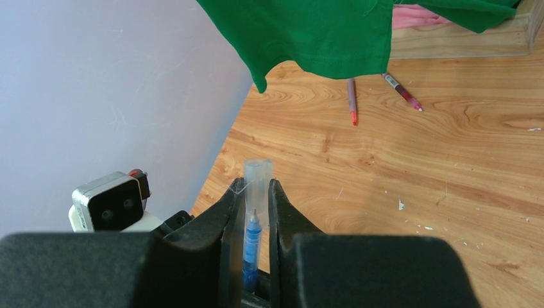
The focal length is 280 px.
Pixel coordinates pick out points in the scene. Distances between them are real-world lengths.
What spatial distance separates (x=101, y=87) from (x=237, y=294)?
603mm

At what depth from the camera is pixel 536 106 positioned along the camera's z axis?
29.9 cm

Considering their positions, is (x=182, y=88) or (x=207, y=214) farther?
(x=182, y=88)

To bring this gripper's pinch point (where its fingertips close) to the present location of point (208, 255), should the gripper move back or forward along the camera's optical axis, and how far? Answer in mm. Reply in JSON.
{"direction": "back", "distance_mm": 93}

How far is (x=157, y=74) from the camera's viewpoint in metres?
0.628

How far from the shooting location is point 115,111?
0.591 m

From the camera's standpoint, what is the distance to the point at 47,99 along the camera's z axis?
51.9 cm

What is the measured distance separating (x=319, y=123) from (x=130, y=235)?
49.8cm

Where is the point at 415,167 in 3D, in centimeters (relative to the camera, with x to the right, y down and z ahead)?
(19.3, 2.0, 36.2)

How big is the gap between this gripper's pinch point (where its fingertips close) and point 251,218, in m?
0.016

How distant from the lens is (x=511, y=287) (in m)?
0.258

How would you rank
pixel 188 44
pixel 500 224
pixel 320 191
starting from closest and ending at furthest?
1. pixel 500 224
2. pixel 320 191
3. pixel 188 44

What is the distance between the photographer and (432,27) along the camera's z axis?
1.193 ft

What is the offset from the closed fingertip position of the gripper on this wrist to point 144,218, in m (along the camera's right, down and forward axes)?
(-0.102, 0.038, 0.088)

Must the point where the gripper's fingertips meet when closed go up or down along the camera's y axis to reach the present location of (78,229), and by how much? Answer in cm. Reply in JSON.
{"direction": "down", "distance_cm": 3.9}

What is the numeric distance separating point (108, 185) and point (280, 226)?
17.6 centimetres

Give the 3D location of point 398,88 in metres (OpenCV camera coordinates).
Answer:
(0.197, -0.098, 0.420)

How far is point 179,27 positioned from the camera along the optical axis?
0.636m

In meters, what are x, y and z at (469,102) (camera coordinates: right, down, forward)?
(0.254, -0.063, 0.347)

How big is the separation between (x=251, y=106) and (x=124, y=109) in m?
0.291

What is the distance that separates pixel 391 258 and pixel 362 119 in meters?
0.446

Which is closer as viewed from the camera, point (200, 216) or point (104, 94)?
point (200, 216)

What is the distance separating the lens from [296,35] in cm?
23.5

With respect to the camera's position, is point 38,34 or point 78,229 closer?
point 78,229

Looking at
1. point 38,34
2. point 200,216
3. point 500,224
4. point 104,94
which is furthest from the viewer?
point 104,94

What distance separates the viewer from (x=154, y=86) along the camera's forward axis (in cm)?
62.9

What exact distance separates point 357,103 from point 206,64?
40.1 centimetres
